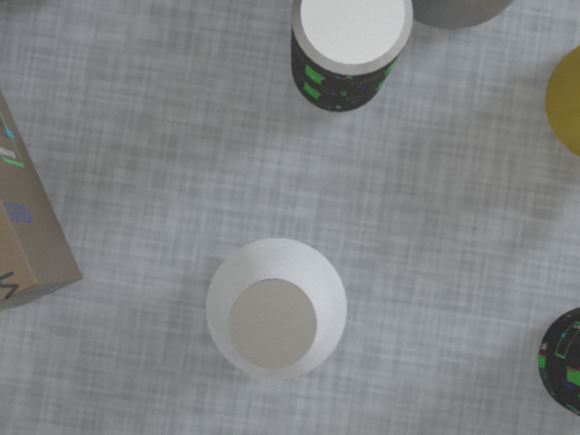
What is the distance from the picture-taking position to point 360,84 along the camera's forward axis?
488 mm

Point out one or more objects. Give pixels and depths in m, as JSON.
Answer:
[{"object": "can", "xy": [346, 48], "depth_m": 0.454}]

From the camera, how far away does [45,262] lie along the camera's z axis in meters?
0.513

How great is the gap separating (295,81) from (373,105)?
0.159 feet

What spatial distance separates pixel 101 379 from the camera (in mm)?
584

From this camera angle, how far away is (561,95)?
0.553m

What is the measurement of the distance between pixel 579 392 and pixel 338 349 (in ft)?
0.460

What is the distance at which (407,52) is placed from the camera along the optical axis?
23.18 inches

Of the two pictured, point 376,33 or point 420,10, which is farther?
point 420,10

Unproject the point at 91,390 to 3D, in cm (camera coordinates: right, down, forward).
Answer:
(-11.0, 9.6, 58.3)

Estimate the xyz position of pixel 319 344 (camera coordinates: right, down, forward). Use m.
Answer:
(0.012, 0.051, 0.425)

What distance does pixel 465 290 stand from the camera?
1.919 feet

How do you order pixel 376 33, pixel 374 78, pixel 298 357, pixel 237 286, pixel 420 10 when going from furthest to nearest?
pixel 420 10 > pixel 374 78 > pixel 376 33 > pixel 237 286 > pixel 298 357

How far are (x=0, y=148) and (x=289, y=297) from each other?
231 millimetres

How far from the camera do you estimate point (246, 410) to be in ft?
1.913

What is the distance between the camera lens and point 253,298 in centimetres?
35.4

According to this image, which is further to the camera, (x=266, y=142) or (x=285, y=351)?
(x=266, y=142)

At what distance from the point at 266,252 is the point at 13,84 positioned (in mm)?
231
